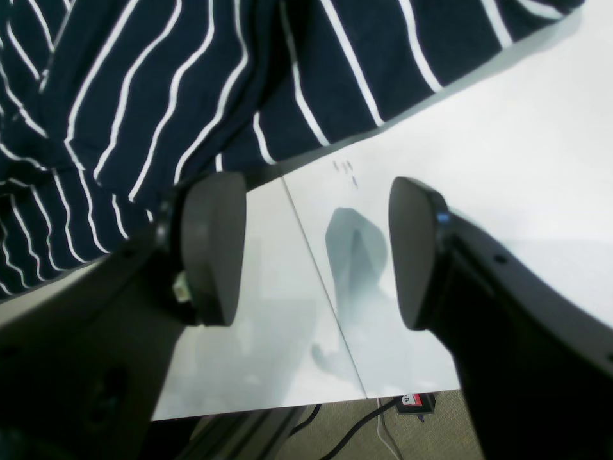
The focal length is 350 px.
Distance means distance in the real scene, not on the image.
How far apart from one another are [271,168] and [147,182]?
74mm

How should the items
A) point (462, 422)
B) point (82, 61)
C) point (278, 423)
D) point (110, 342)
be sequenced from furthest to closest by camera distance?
point (462, 422)
point (278, 423)
point (82, 61)
point (110, 342)

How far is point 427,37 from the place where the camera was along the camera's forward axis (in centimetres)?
13.2

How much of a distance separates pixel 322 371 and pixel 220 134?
13.8 centimetres

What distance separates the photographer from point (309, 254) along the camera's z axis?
0.19 metres

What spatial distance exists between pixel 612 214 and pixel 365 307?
0.11 meters

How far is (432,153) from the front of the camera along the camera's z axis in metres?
0.15

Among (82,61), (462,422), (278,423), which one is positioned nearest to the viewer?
(82,61)

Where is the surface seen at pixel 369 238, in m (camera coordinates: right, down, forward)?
(0.031, 0.004, 0.172)

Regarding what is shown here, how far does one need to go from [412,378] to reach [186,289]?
135 millimetres

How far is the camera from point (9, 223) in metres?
0.28

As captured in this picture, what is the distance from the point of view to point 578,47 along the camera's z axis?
0.13 m

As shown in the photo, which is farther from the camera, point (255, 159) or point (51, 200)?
point (51, 200)

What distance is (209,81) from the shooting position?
6.46 inches

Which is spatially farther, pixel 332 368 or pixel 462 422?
pixel 462 422

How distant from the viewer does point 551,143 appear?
136 mm

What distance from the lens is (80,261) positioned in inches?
9.89

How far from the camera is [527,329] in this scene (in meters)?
0.06

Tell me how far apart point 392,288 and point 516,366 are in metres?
0.11

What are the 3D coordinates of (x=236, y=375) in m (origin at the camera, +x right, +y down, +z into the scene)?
(-0.045, 0.093, 0.225)

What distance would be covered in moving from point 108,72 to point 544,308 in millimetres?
215

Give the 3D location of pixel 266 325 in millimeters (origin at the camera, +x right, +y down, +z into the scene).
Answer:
(-24, 57, 208)

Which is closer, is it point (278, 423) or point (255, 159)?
point (255, 159)
